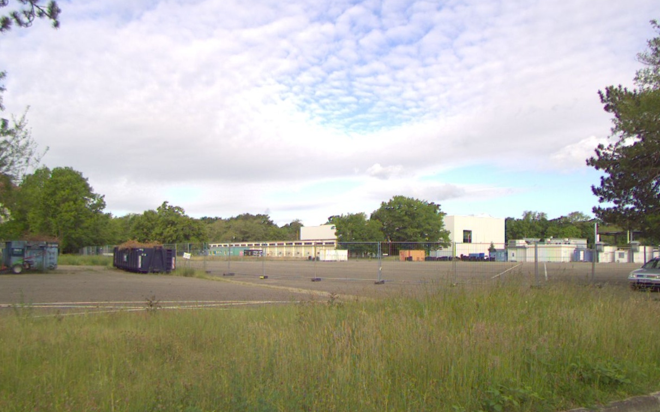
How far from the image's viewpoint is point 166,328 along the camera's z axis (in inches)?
291

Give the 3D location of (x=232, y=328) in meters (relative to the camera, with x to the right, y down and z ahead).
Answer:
(-1.44, 1.73, 7.68)

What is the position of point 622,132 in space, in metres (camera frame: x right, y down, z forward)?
(12.41, -2.94, 24.45)

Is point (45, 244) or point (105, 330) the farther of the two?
point (45, 244)

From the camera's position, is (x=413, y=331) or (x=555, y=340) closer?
(x=413, y=331)

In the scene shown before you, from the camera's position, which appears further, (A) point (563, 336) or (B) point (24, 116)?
(B) point (24, 116)

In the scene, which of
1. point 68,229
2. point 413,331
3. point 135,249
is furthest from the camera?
point 68,229

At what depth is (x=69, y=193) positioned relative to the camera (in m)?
72.3

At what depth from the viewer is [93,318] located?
26.1ft

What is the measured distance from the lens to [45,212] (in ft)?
236

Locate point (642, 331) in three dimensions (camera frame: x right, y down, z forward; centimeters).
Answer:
(432, 170, 781)

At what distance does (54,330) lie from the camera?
6.95 metres

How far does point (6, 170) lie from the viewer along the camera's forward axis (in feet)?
92.2

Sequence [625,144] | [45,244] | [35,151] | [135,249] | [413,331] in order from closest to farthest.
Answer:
[413,331] → [625,144] → [35,151] → [45,244] → [135,249]

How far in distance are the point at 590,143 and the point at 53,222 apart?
64639 mm

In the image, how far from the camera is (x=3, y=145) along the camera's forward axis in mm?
27684

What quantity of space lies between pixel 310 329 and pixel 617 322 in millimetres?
4434

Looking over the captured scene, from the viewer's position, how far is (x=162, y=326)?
24.3 feet

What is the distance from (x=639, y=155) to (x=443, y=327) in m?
26.4

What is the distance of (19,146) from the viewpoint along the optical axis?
26218mm

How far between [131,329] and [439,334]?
158 inches

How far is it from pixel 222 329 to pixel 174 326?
93cm

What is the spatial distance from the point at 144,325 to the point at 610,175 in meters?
27.5
